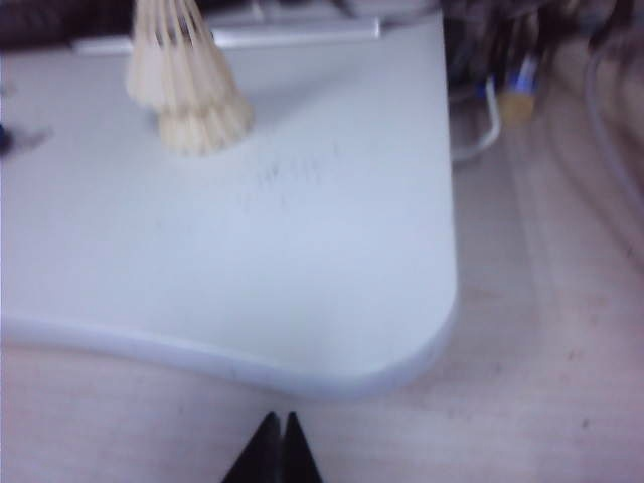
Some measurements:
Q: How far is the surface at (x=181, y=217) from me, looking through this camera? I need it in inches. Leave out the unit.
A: 9.5
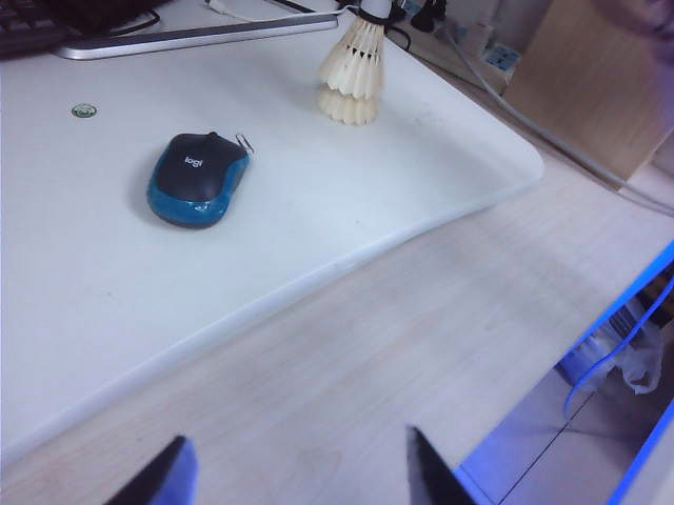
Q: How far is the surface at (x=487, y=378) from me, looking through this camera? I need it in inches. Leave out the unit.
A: 15.1
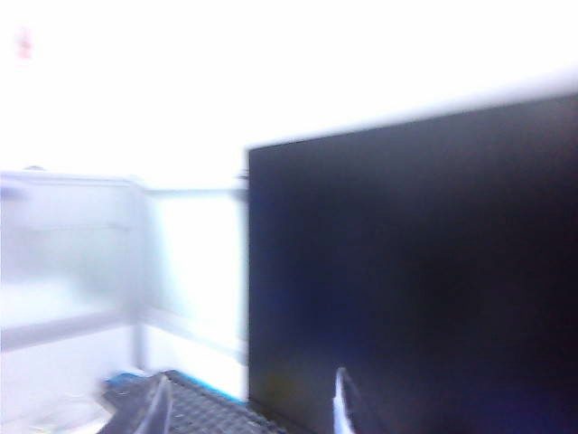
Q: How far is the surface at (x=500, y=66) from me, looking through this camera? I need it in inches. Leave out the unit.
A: 16.5
